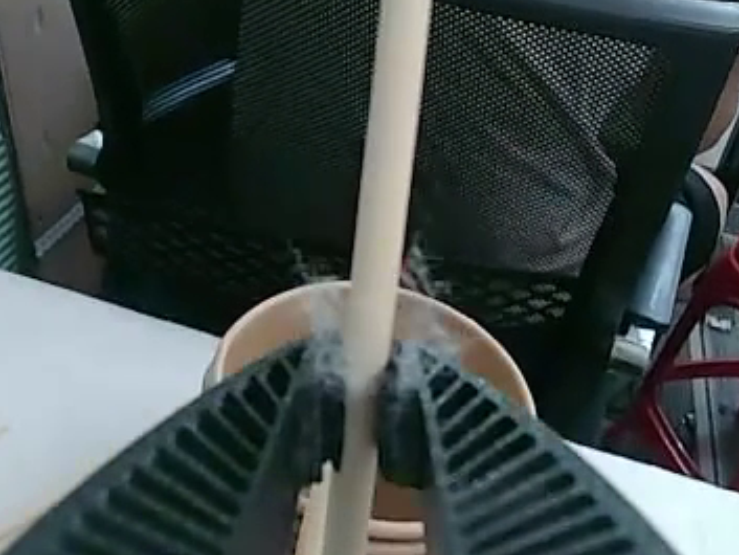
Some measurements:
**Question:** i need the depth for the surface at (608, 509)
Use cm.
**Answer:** approx. 9.7 centimeters

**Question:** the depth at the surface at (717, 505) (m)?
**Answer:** approx. 0.456 meters

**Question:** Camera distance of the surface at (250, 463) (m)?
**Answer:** approx. 0.109 meters

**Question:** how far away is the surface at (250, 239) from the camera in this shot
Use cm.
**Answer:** approx. 71.1 centimeters

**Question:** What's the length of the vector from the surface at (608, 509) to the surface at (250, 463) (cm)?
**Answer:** approx. 3.9 centimeters

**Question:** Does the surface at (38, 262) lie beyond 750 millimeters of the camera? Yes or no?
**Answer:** yes

